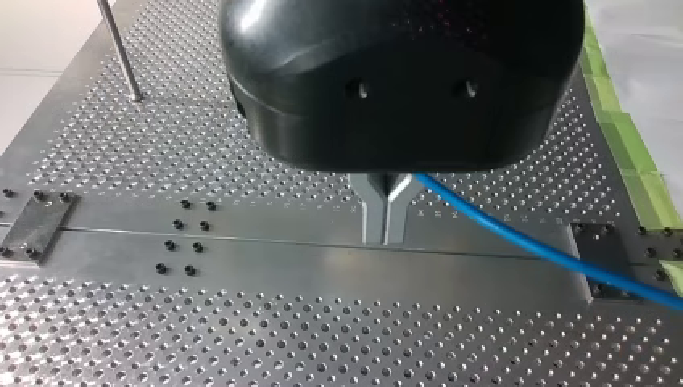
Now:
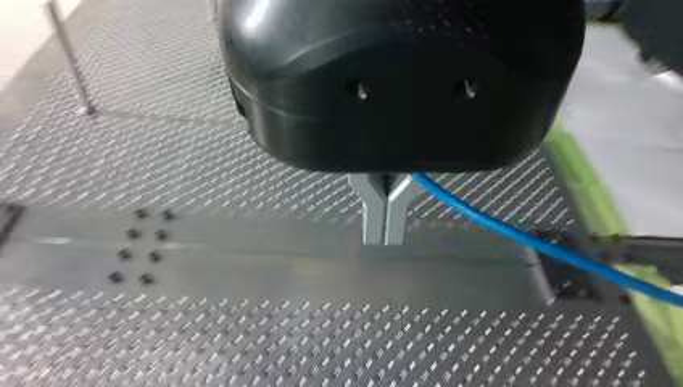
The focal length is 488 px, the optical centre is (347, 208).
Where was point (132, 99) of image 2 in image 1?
[178, 84]
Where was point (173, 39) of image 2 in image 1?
[216, 18]
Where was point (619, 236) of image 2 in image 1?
[671, 230]
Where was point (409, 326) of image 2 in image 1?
[440, 324]
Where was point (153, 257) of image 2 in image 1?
[198, 248]
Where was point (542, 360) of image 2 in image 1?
[577, 362]
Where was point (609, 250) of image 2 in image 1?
[658, 246]
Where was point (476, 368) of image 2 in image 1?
[506, 370]
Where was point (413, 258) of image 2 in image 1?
[448, 253]
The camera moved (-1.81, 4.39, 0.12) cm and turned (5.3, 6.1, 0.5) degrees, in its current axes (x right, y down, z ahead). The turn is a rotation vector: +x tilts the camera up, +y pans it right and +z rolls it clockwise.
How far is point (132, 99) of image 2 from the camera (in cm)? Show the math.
In image 1: (178, 84)
Lens distortion: small
Without the rotation = (178, 84) rotated by (-5.3, -6.1, -0.5) degrees = (120, 129)
Disparity in y = 129 - 99 = 30 px
Pixels from centre = 129 - 208 = -79 px
Depth = (focal length · move down - pixels from centre · move ahead) / disparity = (488 · 4.39 - (-79) · 0.12) / 30 = (2142.32 - (-9.48)) / 30 = 2151.8 / 30 = 71.7 cm
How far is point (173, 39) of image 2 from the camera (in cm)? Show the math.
In image 1: (216, 18)
Lens distortion: small
Without the rotation = (216, 18) rotated by (-5.3, -6.1, -0.5) degrees = (162, 64)
Disparity in y = 64 - 39 = 25 px
Pixels from centre = 64 - 208 = -144 px
Depth = (focal length · move down - pixels from centre · move ahead) / disparity = (488 · 4.39 - (-144) · 0.12) / 25 = (2142.32 - (-17.28)) / 25 = 2159.6 / 25 = 86.4 cm
